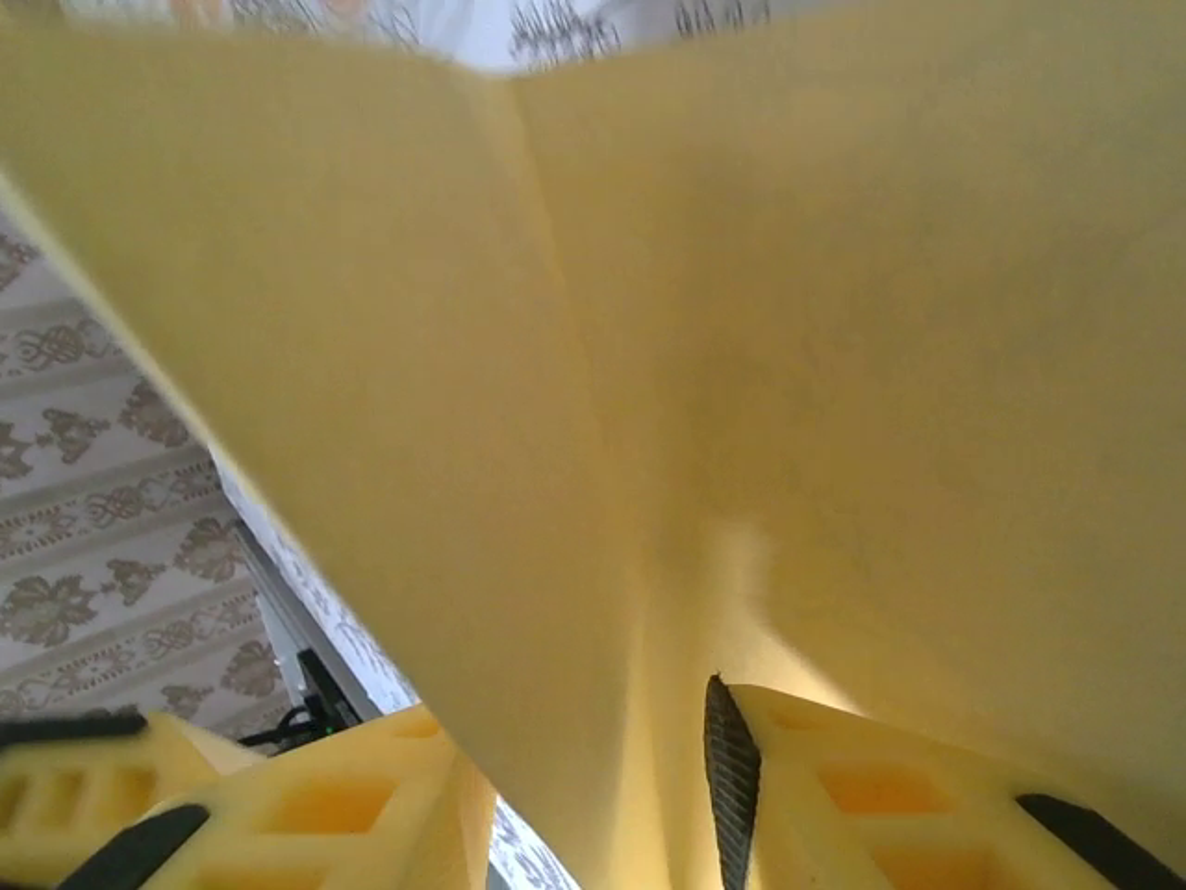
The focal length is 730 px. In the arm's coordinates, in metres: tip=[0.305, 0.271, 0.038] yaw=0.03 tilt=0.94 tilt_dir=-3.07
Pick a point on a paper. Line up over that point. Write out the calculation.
Paper: at (751, 356)
Going straight down, the gripper lands at: (749, 633)
Gap right in the picture ~ -0.003 m
Gap up in the picture ~ 0.043 m
Picture right, in the arm's axes = (cos(yaw), sin(yaw)) = (cos(0.03), sin(0.03)) = (1.000, 0.030)
Picture up, in the arm's axes = (-sin(yaw), cos(yaw)) = (-0.030, 1.000)
Move = gap right * picture right + gap up * picture up = -0.003 * (1.000, 0.030) + 0.043 * (-0.030, 1.000) = (-0.004, 0.043) m
Goal = tip + move = (0.305, 0.271) + (-0.004, 0.043) = (0.301, 0.314) m
Distance to move = sqrt((-0.004)**2 + 0.043**2) = 0.043 m
Lined up before the move (within 0.02 m)? 0.043 >= 0.02, so no
